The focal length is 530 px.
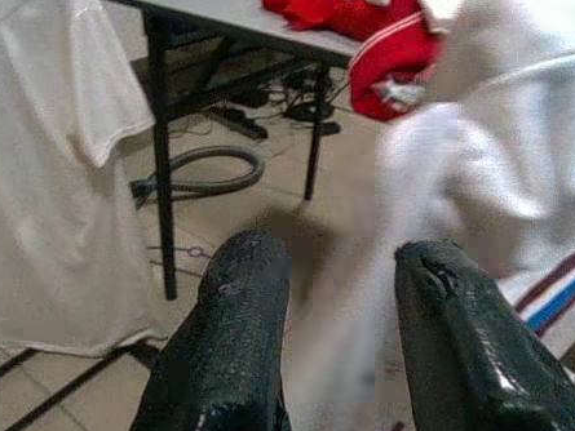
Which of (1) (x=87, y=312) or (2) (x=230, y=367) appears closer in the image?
(2) (x=230, y=367)

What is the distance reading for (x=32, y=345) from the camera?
1091mm

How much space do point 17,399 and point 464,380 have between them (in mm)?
1129

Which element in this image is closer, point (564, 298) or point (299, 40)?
point (564, 298)

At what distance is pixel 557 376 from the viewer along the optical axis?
61 mm

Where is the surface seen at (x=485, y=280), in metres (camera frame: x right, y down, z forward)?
(0.030, 0.010, 0.078)

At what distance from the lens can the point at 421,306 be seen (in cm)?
7.6

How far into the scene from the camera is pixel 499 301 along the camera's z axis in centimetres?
7.4

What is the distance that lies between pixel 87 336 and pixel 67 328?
0.138 ft

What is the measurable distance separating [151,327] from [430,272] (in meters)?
1.092

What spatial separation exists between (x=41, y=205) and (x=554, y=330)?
0.835 metres

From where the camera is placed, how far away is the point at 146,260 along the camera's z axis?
1.008 metres

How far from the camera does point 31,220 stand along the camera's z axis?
35.75 inches

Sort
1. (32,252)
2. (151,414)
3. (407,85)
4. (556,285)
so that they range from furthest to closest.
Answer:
(32,252) → (407,85) → (556,285) → (151,414)

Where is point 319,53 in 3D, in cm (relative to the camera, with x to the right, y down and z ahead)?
(4.3, -21.0, 68.0)

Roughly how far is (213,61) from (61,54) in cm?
34.5

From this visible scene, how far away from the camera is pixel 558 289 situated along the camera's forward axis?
0.877 feet

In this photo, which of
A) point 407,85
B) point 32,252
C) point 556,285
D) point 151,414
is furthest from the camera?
point 32,252

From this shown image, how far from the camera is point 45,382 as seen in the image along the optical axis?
1.034 m

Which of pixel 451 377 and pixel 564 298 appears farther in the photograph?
pixel 564 298

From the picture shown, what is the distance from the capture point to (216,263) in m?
0.084

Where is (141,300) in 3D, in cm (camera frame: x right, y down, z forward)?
(-28.9, 16.9, 104.8)

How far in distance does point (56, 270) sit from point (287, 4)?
62.7 centimetres
